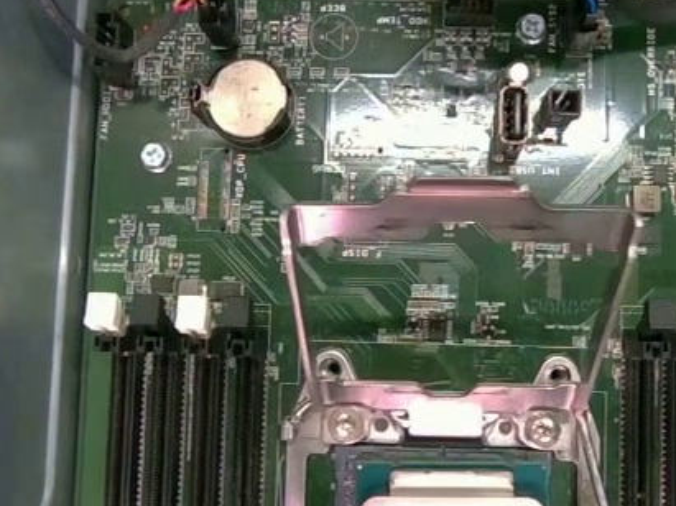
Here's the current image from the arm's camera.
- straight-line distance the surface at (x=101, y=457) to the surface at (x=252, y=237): 0.065 m
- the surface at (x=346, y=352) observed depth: 0.160 m
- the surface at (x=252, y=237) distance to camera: 0.167 m
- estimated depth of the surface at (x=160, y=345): 0.154 m
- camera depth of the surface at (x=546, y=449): 0.147 m
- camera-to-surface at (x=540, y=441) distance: 0.147 m
